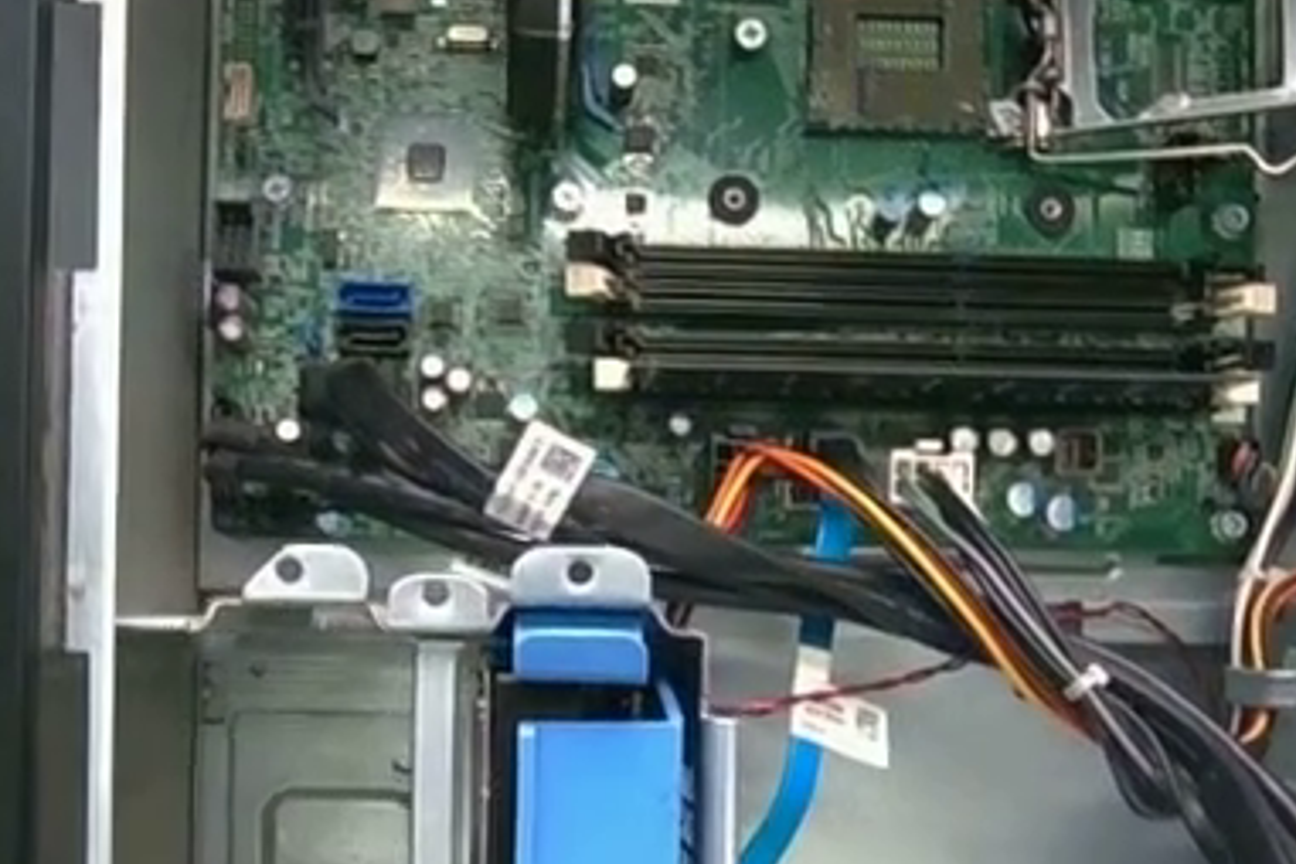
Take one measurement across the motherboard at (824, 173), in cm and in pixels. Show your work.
True size ≈ 24.3 cm
Endpoints: (216, 173), (1253, 173)
Size in pixels = 1253 - 216 = 1037 px
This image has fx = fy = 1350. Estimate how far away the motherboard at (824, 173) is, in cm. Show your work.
Distance from the camera = focal length · true size / size in pixels = 1350 · 24.3 / 1037 = 31.6 cm
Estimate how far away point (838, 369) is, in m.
0.288
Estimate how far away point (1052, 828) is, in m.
0.335
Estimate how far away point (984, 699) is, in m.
0.335
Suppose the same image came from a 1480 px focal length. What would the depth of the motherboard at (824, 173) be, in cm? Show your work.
Distance from the camera = focal length · true size / size in pixels = 1480 · 24.3 / 1037 = 34.7 cm
